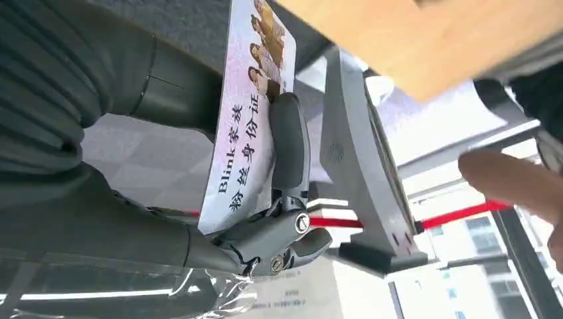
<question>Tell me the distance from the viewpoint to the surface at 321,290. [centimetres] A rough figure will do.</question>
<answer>Around 317 cm.</answer>
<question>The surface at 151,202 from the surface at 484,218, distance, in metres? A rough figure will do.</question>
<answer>Around 3.79 m.</answer>
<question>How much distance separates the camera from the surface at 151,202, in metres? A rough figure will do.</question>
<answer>Around 3.29 m.</answer>
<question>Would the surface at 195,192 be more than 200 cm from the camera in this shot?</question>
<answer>Yes.</answer>
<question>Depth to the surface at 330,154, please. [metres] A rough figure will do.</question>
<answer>Around 1.36 m.</answer>
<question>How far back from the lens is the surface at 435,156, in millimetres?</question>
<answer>Around 3441 mm.</answer>
